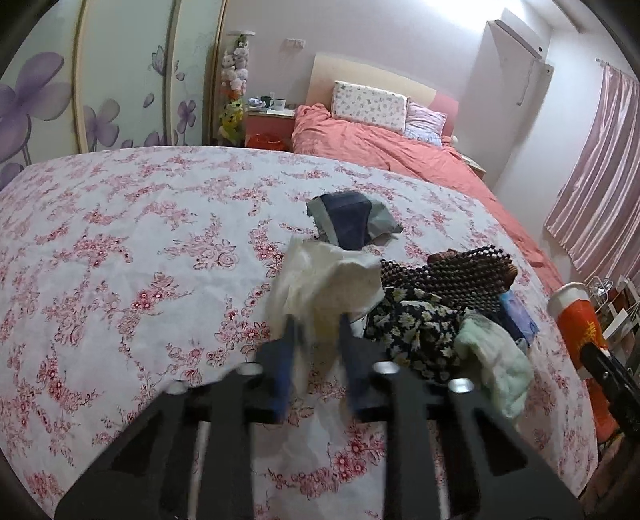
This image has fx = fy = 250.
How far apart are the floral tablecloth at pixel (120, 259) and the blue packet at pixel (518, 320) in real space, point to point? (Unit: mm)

375 mm

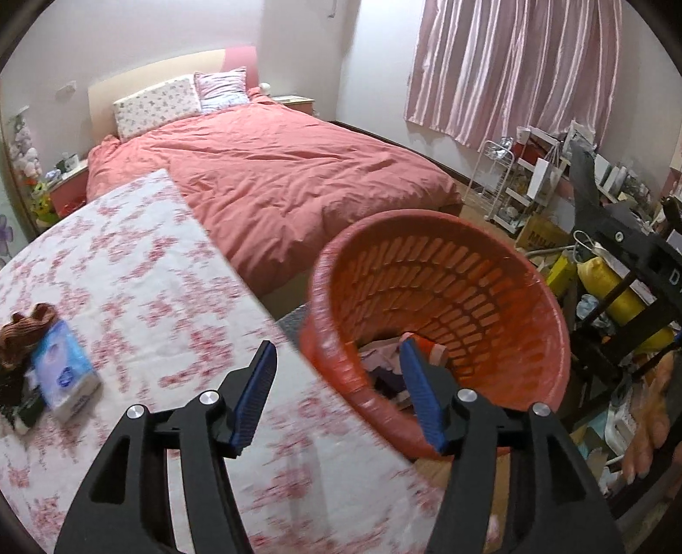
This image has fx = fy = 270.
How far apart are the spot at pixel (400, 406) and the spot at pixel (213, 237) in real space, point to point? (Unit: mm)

548 mm

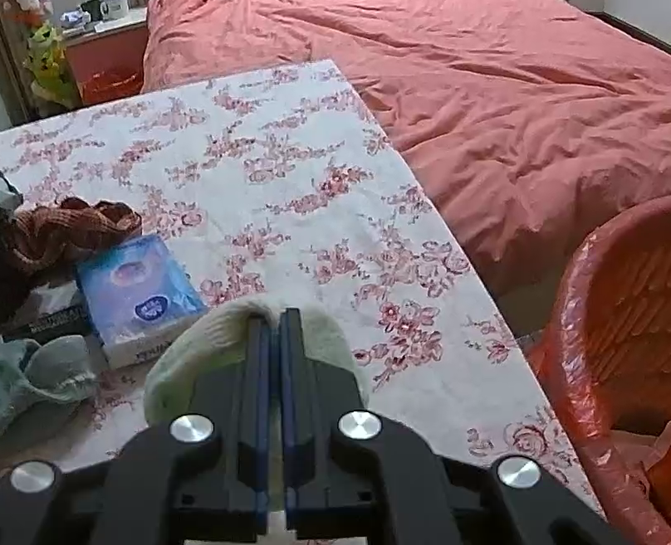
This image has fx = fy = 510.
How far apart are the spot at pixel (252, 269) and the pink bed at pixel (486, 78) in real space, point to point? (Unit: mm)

948 mm

